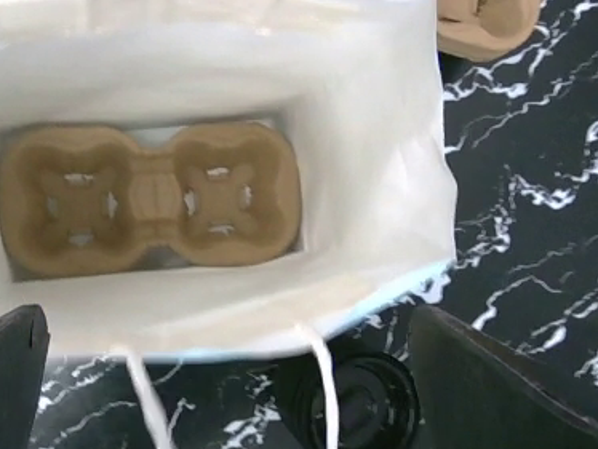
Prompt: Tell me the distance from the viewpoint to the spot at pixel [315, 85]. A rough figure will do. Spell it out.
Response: Thirty-eight centimetres

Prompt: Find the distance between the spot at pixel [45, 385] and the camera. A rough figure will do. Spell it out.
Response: Forty-six centimetres

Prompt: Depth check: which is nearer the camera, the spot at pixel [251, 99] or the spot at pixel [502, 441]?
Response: The spot at pixel [502, 441]

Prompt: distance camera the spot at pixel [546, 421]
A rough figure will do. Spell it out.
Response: Nine centimetres

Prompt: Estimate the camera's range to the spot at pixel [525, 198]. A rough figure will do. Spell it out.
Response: Fifty-nine centimetres

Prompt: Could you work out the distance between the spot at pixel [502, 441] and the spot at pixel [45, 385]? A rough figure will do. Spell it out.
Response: Forty-three centimetres

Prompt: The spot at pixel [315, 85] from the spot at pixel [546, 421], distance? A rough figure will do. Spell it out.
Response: Thirty-two centimetres

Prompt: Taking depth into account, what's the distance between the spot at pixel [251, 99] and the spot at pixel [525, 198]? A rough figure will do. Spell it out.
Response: Twenty-nine centimetres

